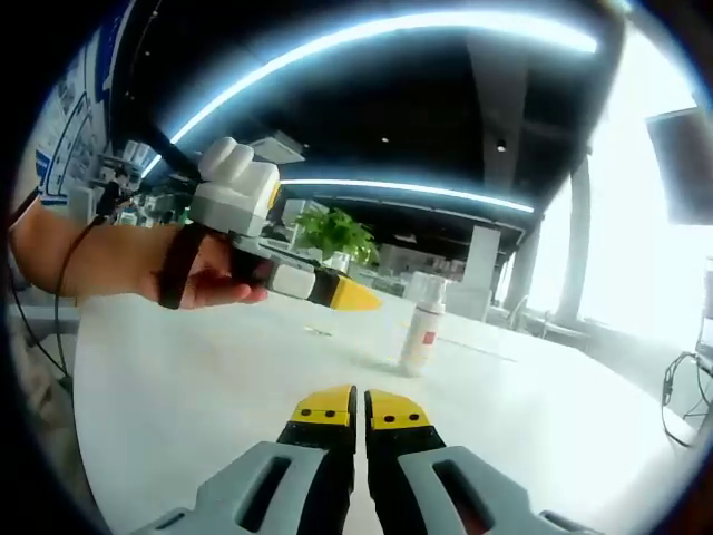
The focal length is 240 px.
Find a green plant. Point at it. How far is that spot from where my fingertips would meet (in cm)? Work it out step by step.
Where the fingertips would meet: at (385, 372), depth ≈ 12.8 cm
Green plant: at (330, 231), depth ≈ 91.0 cm
Forward = object depth - fingertip depth = 91.0 - 12.8 = 78.2 cm
Right of the fingertips ≈ -15.1 cm
Down from the fingertips ≈ -22.9 cm
Total distance = √(forward² + right² + down²) = √(78.2² + (-15.1)² + (-22.9)²) = 82.9 cm
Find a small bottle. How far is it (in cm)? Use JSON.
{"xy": [429, 311], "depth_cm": 26.1}
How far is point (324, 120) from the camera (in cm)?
269.3
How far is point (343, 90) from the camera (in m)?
2.074
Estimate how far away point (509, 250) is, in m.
4.753
